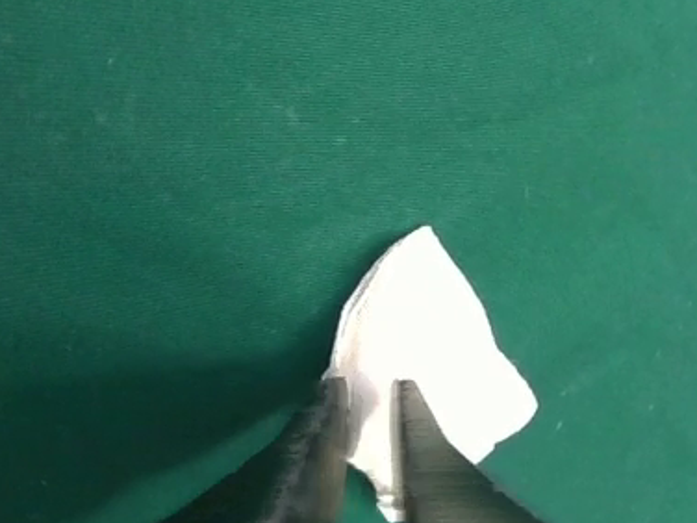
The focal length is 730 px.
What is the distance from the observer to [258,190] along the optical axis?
0.472 ft

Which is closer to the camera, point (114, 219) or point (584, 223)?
point (114, 219)

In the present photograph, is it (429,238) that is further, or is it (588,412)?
(588,412)

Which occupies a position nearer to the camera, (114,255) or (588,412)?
(114,255)

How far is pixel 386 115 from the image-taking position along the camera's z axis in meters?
0.16

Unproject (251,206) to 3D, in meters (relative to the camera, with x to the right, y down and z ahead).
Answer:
(-0.019, -0.011, 0.144)

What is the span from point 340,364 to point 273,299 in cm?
2.1

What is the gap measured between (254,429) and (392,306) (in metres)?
0.04

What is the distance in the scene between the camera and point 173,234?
0.14m

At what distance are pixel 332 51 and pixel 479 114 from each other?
0.158 feet

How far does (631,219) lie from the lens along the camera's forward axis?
240mm

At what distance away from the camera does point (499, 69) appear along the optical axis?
180 mm

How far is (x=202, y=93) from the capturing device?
0.433 feet

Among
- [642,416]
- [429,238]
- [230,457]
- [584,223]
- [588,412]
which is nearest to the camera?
[230,457]

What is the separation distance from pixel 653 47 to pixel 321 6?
0.13 metres

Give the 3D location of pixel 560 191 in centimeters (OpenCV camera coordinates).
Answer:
(6.3, -2.1, 20.9)

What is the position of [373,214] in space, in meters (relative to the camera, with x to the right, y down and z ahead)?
(0.006, -0.011, 0.165)

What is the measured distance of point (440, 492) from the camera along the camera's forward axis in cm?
8.7

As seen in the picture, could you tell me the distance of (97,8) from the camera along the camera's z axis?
0.12m

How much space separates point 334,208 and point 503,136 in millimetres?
57

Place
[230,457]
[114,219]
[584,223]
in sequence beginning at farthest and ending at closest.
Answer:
[584,223]
[230,457]
[114,219]

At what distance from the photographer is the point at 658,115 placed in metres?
0.24
